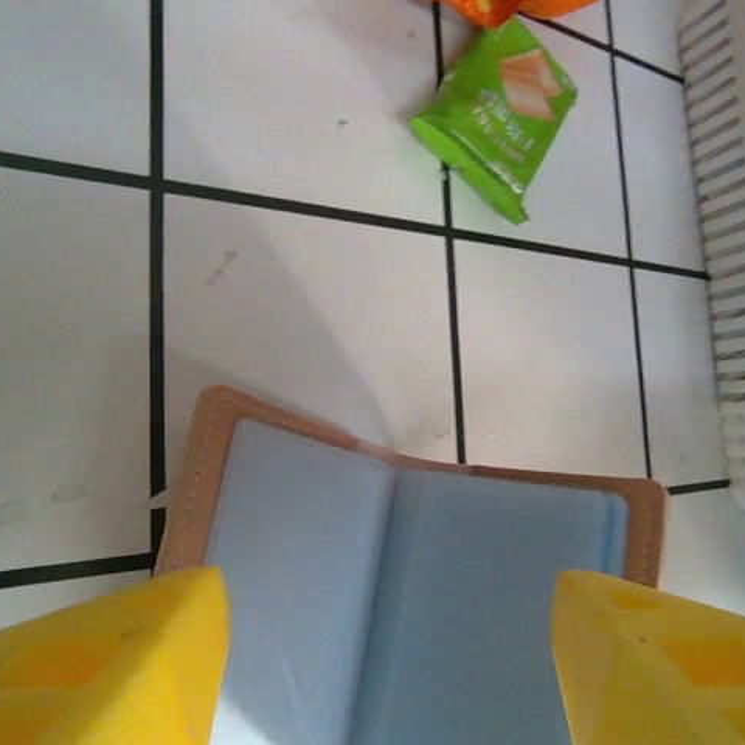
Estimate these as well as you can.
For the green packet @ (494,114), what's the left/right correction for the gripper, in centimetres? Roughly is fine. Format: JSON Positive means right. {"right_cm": 4}
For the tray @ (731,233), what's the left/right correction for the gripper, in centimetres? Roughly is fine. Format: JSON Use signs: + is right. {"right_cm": 16}
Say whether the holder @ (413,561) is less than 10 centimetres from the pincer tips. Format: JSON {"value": true}
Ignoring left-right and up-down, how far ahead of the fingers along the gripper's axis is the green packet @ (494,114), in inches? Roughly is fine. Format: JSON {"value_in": 6}
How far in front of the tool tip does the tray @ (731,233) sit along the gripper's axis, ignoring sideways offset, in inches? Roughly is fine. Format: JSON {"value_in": 8}
